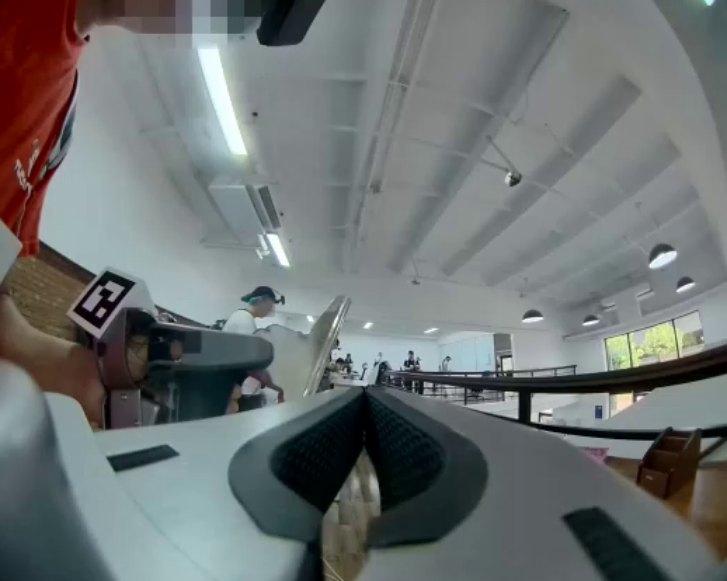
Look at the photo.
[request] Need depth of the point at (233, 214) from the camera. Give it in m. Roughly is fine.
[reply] The point at (233, 214) sits about 2.63 metres away.
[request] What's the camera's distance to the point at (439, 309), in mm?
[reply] That's 5488 millimetres.
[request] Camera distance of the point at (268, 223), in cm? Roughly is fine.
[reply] The point at (268, 223) sits about 282 centimetres away.
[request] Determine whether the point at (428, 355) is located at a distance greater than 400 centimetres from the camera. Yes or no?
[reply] Yes
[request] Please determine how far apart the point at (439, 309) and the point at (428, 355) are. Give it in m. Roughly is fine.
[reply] My estimate is 1.41 metres.
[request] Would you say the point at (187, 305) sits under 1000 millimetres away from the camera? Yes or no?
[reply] No
